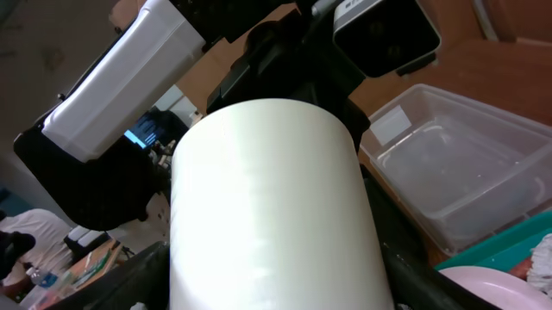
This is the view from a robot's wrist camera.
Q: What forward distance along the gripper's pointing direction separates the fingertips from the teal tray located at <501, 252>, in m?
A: ~0.211 m
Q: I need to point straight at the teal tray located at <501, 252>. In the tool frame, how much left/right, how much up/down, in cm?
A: Right 30.2 cm, down 20.1 cm
